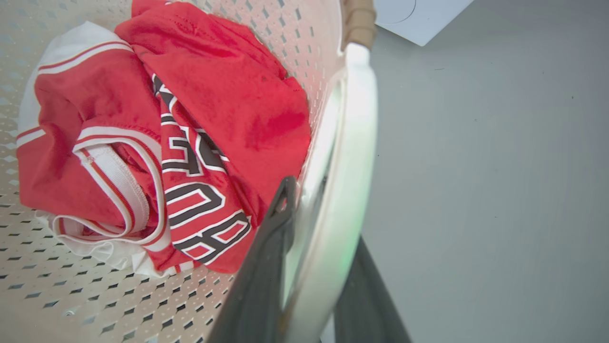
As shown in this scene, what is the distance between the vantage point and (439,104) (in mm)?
433

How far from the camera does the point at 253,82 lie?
0.625ft

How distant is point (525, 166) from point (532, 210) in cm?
8.3

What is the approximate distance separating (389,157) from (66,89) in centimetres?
42.8

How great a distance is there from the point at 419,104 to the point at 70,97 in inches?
18.83

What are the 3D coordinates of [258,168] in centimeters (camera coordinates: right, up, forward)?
(-3.3, 0.1, 17.1)

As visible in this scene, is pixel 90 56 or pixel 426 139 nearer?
pixel 90 56

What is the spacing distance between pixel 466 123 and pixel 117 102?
1.693 ft

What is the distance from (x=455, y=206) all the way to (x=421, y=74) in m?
0.250

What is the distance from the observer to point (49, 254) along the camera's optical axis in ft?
0.576

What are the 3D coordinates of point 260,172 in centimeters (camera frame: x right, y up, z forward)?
(-3.1, -0.2, 17.0)

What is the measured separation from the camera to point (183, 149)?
172mm

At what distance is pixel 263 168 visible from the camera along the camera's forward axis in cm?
17.2

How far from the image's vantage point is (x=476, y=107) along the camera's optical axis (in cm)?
43.1

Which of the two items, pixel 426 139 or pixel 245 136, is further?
pixel 426 139

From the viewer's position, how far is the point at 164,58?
0.568 feet

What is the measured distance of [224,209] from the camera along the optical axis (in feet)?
0.544

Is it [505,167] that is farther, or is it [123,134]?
[505,167]

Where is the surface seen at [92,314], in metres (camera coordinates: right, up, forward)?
(-0.142, -0.098, 0.151)

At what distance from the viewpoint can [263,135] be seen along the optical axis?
0.609 feet

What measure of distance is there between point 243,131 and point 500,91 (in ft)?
1.651
